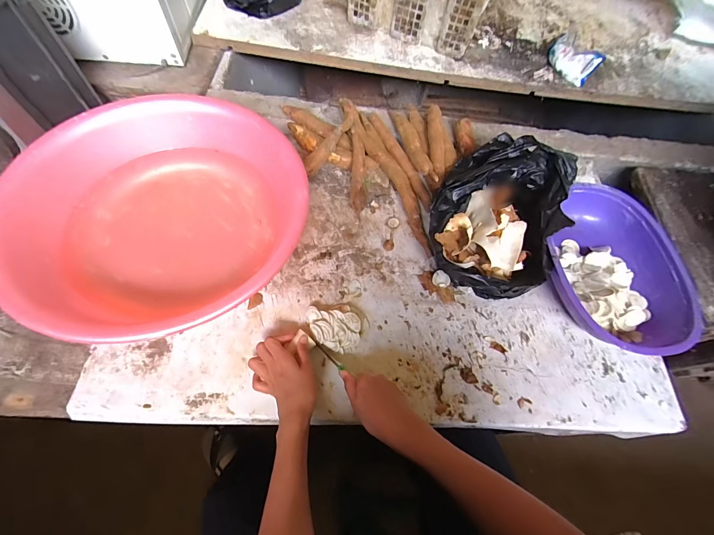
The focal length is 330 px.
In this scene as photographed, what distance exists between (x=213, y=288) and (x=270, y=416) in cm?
21.1

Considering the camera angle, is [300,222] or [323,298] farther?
[323,298]

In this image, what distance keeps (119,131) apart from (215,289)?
0.32 meters

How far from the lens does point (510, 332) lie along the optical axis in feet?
1.75

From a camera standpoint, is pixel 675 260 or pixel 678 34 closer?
pixel 675 260

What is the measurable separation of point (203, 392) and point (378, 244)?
0.36 meters

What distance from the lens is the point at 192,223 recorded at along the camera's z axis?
570 millimetres

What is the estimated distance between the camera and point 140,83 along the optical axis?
0.69 m

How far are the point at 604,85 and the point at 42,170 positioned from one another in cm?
114.4

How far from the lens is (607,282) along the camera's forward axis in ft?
1.77

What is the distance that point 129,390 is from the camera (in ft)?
1.50

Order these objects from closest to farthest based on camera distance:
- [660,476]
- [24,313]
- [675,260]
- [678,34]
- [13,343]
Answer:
1. [24,313]
2. [13,343]
3. [675,260]
4. [678,34]
5. [660,476]

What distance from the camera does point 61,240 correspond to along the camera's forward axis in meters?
0.49

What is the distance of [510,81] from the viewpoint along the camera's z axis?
2.549 feet

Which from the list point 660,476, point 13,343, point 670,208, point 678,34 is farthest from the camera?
point 660,476

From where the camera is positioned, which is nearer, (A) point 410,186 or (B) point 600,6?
(A) point 410,186

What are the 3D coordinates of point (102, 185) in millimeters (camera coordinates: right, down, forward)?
(-429, -139, 555)

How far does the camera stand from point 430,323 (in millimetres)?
533

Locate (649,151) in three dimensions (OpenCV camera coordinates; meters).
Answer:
(0.647, -0.258, 0.729)

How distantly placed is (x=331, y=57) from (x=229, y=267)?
21.54 inches

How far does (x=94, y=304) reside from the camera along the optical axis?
1.455 ft

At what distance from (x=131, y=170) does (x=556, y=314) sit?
2.529ft

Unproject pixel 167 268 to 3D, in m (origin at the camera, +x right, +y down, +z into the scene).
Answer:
(-0.303, 0.001, 0.526)
